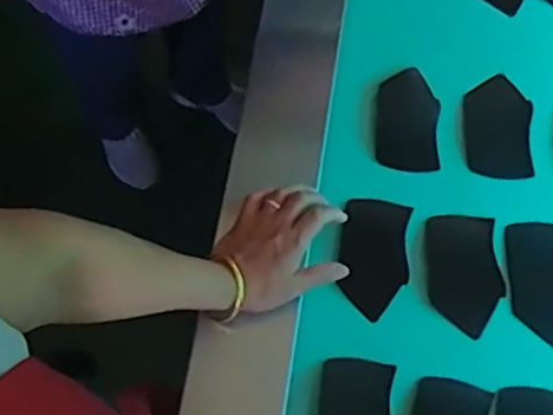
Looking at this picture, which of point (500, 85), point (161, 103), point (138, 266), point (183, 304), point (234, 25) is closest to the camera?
point (138, 266)

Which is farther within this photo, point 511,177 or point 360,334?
point 511,177

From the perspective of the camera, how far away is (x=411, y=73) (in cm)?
79.8

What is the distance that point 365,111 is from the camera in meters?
0.77

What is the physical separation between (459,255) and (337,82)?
0.23 meters

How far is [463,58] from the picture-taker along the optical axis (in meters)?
0.81

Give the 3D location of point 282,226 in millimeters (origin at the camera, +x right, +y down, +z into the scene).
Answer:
(6, 18, 638)

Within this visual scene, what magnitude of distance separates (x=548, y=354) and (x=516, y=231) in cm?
13.1

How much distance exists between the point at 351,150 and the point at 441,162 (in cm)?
9.9

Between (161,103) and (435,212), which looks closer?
(435,212)

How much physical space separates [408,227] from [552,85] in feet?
0.84

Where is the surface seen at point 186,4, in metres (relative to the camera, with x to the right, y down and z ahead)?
(-0.160, -0.360, 1.192)

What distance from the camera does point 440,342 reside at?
67.9cm

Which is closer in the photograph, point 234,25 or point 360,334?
point 360,334

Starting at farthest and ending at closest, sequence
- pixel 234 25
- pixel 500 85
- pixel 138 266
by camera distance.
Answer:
pixel 234 25 → pixel 500 85 → pixel 138 266

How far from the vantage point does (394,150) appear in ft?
2.47

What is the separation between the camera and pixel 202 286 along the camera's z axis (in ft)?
1.89

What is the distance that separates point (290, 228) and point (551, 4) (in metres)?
0.48

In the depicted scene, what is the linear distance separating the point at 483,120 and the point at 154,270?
17.59 inches

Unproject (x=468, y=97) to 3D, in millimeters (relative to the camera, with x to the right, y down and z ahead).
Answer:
(221, -127, 795)

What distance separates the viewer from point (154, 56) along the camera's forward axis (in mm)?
1693

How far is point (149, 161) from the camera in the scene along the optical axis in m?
1.64

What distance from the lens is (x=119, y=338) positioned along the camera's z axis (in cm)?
77.5
